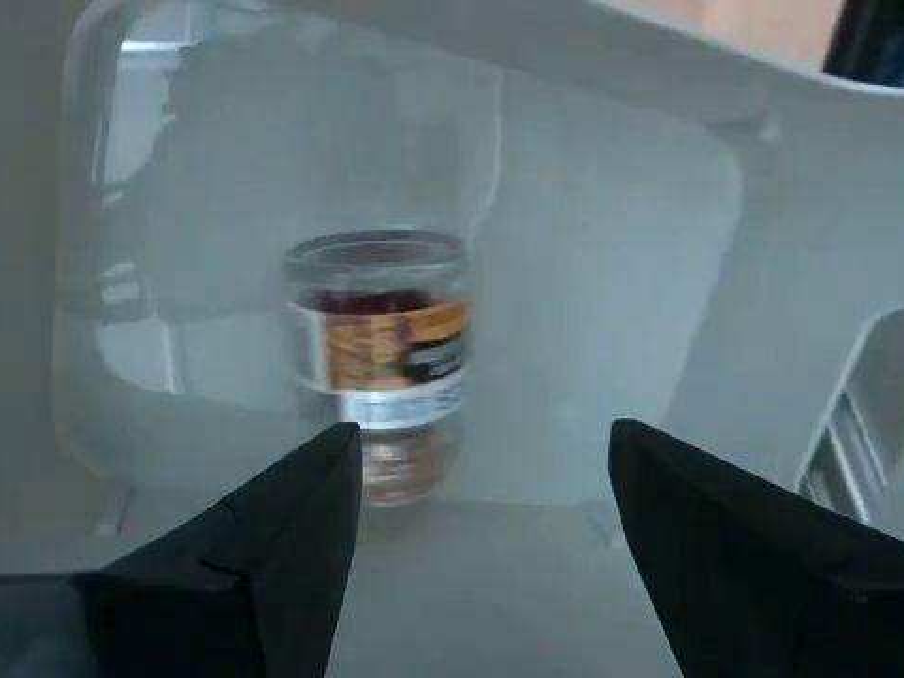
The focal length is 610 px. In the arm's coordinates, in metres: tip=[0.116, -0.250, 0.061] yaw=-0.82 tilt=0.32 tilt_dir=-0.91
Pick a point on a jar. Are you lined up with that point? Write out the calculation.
Jar: pixel (375, 311)
Going straight down, the gripper lands at: (397, 350)
Error right in the image ≈ -0.004 m
Error up in the image ≈ 0.009 m
Image right, in the arm's axes = (cos(yaw), sin(yaw)) = (cos(-0.82), sin(-0.82)) = (0.682, -0.731)
Image up, in the arm's axes = (-sin(yaw), cos(yaw)) = (0.731, 0.682)
Move = error right × image right + error up × image up = -0.004 × (0.682, -0.731) + 0.009 × (0.731, 0.682) = (0.004, 0.009) m
New position = tip + move = (0.116, -0.250) + (0.004, 0.009) = (0.120, -0.241) m
Distance to move = √(0.004² + 0.009²) = 0.010 m
Lined up (within 0.02 m)? 0.010 < 0.02, so yes
